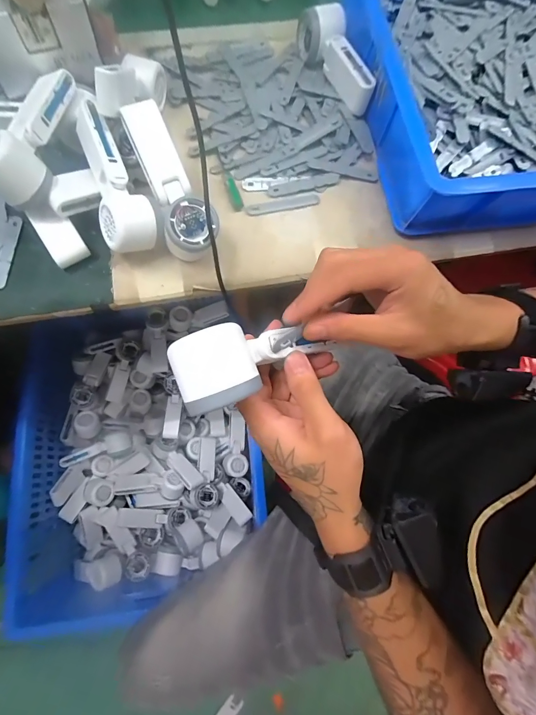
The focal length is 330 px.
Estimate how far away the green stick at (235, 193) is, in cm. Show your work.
Opposite edges: (227, 175), (240, 211)
Actual size: about 4.9 cm
Size in pixels = sqrt((240 - 227)^2 + (211 - 175)^2) = 38 px
Depth = focal length * actual size / size in pixels = 330 * 4.9 / 38 = 42.6 cm
